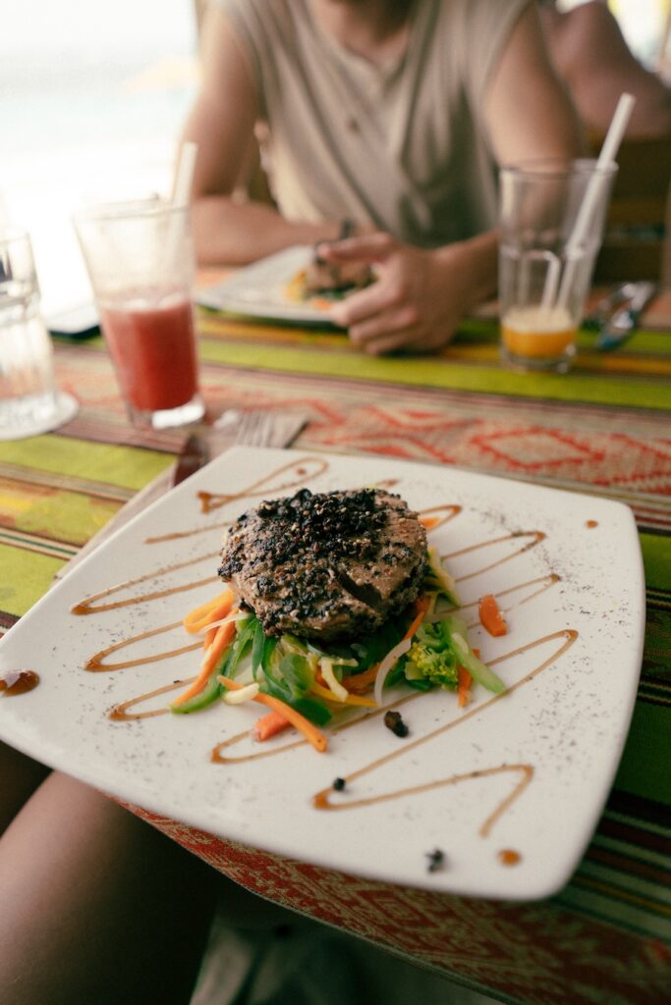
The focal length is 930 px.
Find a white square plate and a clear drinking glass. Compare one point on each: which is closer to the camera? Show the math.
White square plate: at (265, 290), depth ≈ 84.2 cm
Clear drinking glass: at (144, 305), depth ≈ 62.0 cm
Comparison: 62.0 < 84.2
Answer: clear drinking glass
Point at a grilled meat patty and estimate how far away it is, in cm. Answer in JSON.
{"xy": [326, 560], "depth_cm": 40.9}
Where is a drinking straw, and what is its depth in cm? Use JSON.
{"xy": [591, 196], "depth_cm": 66.6}
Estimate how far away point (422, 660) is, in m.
0.383
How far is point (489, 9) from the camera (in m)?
0.949
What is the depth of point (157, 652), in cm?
41.1
